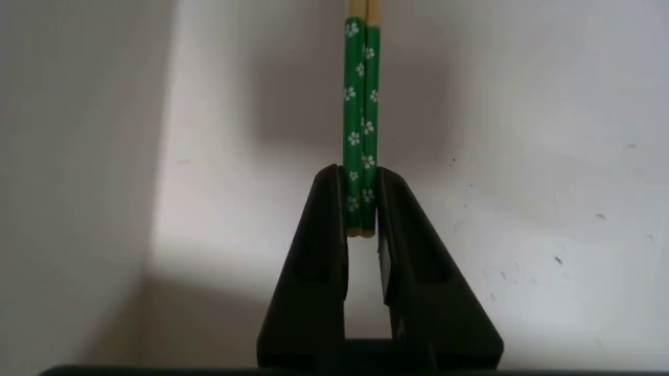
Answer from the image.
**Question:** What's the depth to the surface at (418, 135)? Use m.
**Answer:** about 0.176 m

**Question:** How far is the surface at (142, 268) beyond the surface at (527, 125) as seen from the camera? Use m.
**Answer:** about 0.026 m

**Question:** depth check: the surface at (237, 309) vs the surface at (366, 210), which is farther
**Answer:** the surface at (237, 309)

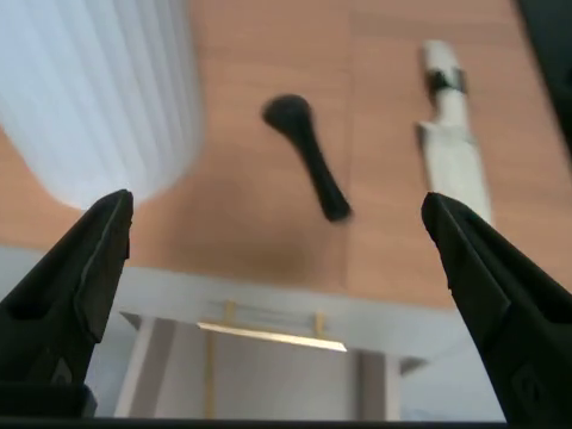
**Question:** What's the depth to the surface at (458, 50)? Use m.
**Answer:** about 0.514 m

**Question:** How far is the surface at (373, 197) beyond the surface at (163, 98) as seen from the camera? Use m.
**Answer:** about 0.105 m

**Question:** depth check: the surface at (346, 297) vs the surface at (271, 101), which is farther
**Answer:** the surface at (271, 101)

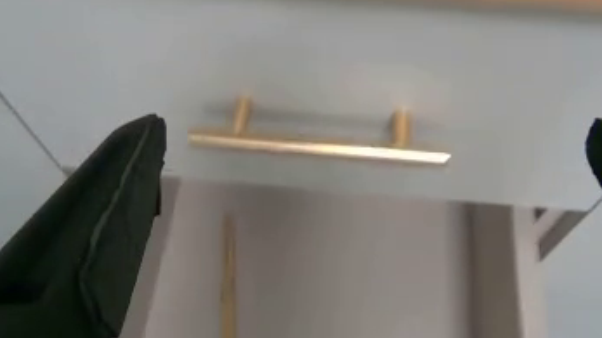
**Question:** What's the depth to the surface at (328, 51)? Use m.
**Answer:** about 0.299 m

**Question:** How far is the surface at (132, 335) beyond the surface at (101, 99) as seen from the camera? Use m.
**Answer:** about 0.190 m

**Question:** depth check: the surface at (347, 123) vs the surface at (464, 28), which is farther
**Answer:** the surface at (347, 123)

